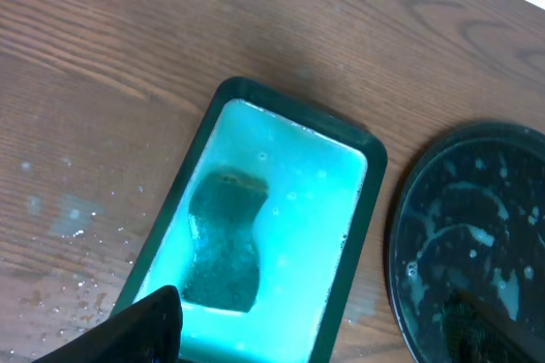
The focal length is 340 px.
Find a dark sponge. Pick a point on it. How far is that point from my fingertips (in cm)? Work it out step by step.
Where the fingertips would meet: pixel (309, 305), depth ≈ 9.5 cm
Dark sponge: pixel (228, 243), depth ≈ 30.5 cm
Ahead = object depth - fingertip depth = 30.5 - 9.5 = 21.0 cm
Right of the fingertips ≈ -7.6 cm
Down from the fingertips ≈ 1.8 cm
Straight-line distance = √(ahead² + right² + down²) = √(21.0² + (-7.6)² + 1.8²) = 22.4 cm
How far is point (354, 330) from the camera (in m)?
0.35
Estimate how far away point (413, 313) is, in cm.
36.8
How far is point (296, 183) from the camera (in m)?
0.35
